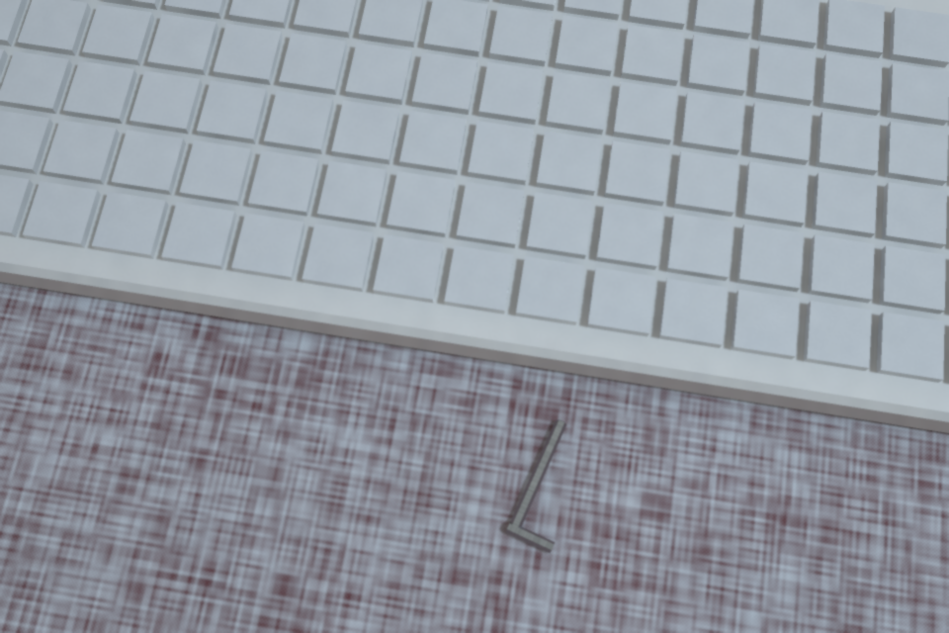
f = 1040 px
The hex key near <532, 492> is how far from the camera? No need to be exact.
271mm.
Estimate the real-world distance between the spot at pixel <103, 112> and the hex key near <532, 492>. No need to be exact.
157mm.
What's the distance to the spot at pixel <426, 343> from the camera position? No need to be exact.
278mm.
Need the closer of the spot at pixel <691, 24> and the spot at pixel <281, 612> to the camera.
The spot at pixel <281, 612>.
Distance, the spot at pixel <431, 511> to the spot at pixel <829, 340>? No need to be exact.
113mm.
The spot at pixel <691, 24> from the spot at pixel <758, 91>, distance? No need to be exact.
29mm.
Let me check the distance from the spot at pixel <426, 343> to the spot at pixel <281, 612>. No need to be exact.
78mm.
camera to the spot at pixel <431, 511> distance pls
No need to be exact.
272mm.
